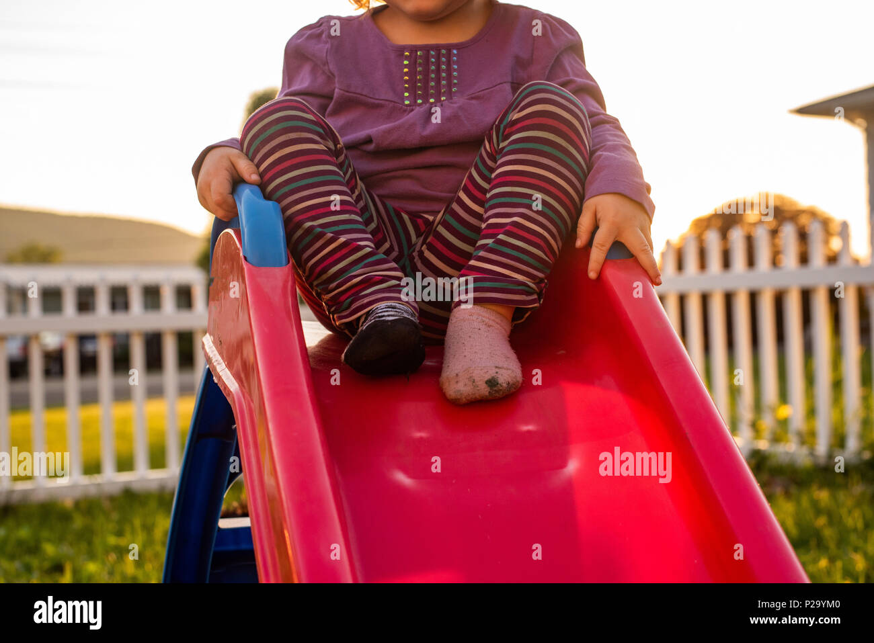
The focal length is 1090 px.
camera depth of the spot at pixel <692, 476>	6.4 ft
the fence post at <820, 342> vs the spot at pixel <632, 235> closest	The spot at pixel <632, 235>
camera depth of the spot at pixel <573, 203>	7.2 ft
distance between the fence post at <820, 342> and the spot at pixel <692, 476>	8.3 ft
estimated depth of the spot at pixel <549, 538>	6.3 ft
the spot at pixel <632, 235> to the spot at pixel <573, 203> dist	0.4 ft
